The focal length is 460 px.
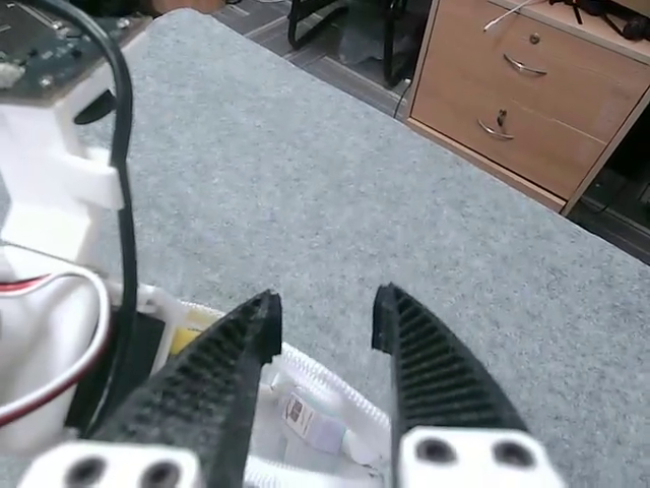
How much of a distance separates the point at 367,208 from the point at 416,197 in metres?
0.061

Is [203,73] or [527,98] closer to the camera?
[203,73]

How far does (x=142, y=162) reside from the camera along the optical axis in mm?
520

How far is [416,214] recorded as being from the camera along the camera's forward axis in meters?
0.499

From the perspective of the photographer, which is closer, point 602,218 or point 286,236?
point 286,236

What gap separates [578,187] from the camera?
1.201m

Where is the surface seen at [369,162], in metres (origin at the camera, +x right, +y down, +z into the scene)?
(0.043, -0.098, 0.544)

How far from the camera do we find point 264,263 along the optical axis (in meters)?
0.448

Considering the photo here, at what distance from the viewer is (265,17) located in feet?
7.017

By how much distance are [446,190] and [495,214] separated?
0.195ft

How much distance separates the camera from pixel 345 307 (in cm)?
42.4

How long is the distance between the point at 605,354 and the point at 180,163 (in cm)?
47.4

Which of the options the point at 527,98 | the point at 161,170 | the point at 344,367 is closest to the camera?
the point at 344,367

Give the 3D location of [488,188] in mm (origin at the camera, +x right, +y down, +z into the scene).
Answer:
(179, -65, 530)

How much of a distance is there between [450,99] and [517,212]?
87.3cm

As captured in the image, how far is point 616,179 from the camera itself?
1.582 meters

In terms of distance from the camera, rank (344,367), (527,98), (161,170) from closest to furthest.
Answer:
(344,367), (161,170), (527,98)

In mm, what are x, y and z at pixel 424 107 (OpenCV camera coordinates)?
(271, -408, 1363)

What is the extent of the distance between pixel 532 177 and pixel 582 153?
152 millimetres

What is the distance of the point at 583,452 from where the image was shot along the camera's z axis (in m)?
0.356

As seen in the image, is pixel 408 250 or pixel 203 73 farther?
pixel 203 73

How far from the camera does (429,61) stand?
4.162ft

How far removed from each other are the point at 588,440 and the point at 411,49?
70.89 inches
